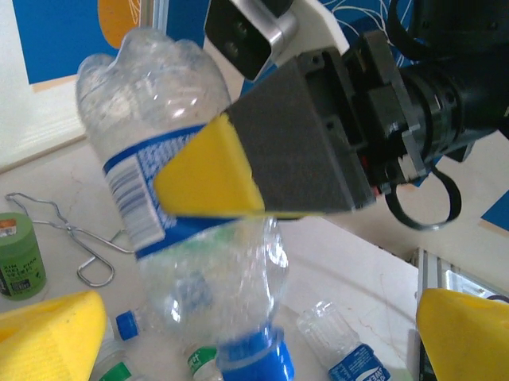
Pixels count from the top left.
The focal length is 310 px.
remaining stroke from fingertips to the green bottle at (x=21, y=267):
207 millimeters
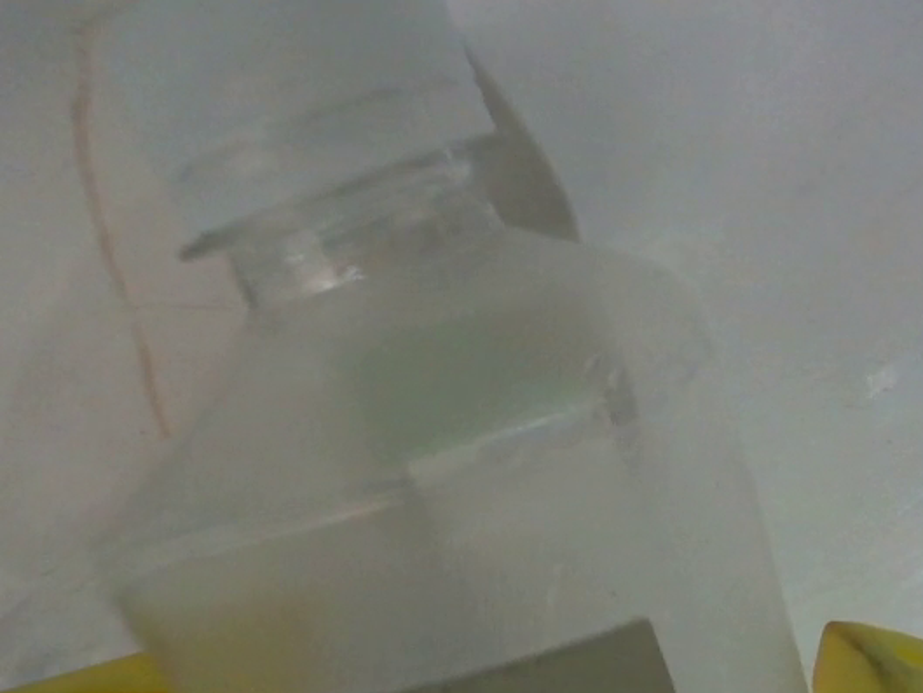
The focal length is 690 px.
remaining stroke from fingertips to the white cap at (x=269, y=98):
30 millimeters
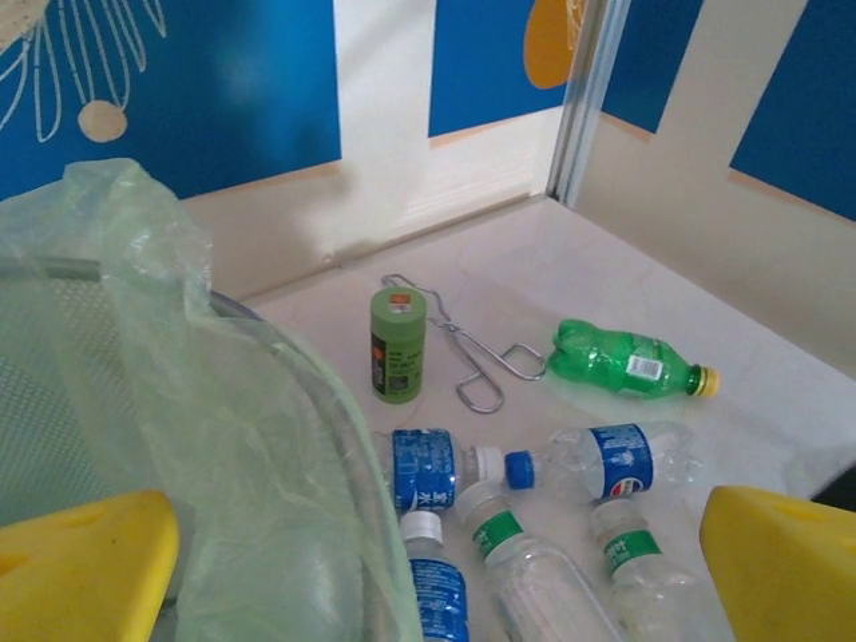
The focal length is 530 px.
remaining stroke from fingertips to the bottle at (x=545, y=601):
153 millimeters
